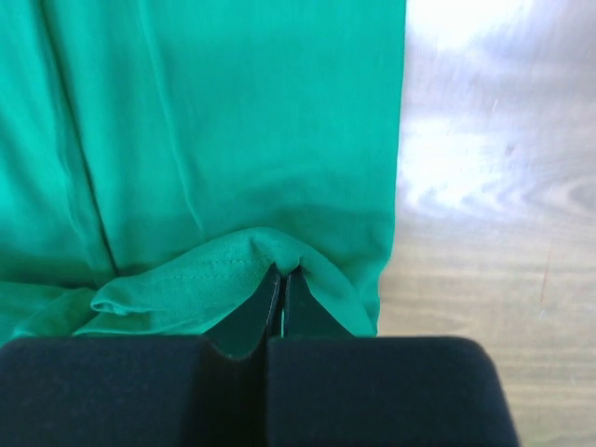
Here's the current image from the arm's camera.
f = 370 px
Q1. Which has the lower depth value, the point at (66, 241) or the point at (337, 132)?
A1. The point at (337, 132)

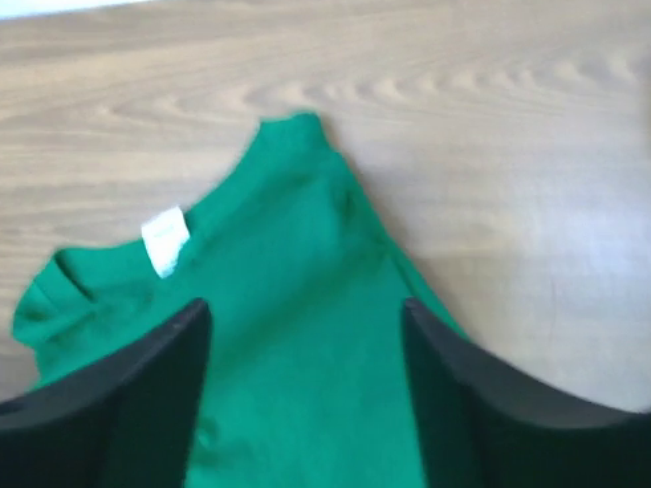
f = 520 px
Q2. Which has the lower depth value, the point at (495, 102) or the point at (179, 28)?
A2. The point at (495, 102)

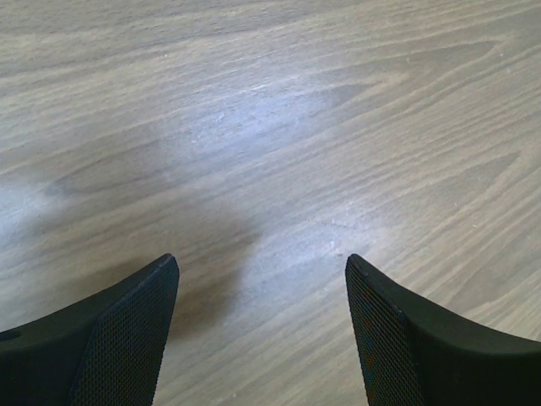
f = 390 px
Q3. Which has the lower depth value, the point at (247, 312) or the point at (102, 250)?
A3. The point at (102, 250)

